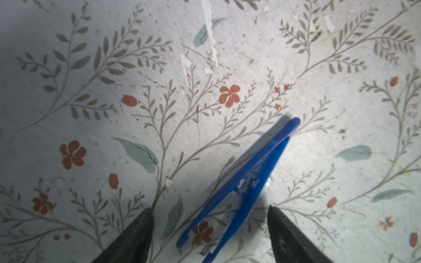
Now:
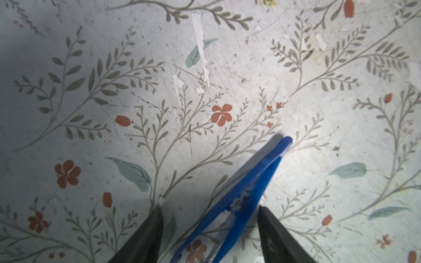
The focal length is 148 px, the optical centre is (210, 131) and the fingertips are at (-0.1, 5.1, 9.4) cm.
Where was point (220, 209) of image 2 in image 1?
[227, 191]
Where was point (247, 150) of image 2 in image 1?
[254, 132]
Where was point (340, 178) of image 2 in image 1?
[345, 161]
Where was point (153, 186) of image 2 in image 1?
[160, 167]
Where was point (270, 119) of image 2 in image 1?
[277, 100]
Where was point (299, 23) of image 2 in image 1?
[308, 4]
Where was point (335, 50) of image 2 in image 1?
[343, 32]
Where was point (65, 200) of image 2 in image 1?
[70, 181]
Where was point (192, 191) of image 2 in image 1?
[199, 173]
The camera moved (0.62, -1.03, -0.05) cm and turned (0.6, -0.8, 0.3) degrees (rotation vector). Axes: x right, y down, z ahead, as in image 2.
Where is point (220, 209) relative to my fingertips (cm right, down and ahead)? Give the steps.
Same point in image 1: (227, 191)
Lens distortion: small
Corrected for the turn = (227, 191) rotated by (-0.6, 0.8, -0.3) degrees = (229, 193)
Parallax in y = 193 − 209 = -16 px
Pixels from centre = 193 − 131 = 62 px
Depth = (focal length × move down − pixels from centre × move ahead) / parallax = (148 × (-1.03) − 62 × (-0.05)) / (-16) = (-152.44 − (-3.1)) / (-16) = -149.34 / (-16) = 9.3 cm
Right of the camera ≈ 0.6 cm
Down from the camera ≈ 4.6 cm
From the fingertips = (right, down, depth) − fingertips = (0.6, 4.6, 9.3) − (-0.1, 5.1, 9.4) = (0.7, -0.5, -0.1) cm
Is that point where the fingertips would close? yes
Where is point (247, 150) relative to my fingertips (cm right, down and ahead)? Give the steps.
Same point in image 1: (254, 132)
Lens distortion: small, but non-square pixels can throw off triangulation
Estimated depth ≈ 9.7 cm
Right of the camera = (x − centre x) × depth / focal length = (247 − 210) × 9.7 / 148 = 2.4 cm
Down from the camera = (y − centre y) × depth / focal length = (150 − 131) × 9.7 / 148 = 1.2 cm
From the fingertips = (right, down, depth) − fingertips = (2.4, 1.2, 9.7) − (-0.1, 5.1, 9.4) = (2.5, -3.9, 0.3) cm
Is that point where the fingertips would close? no
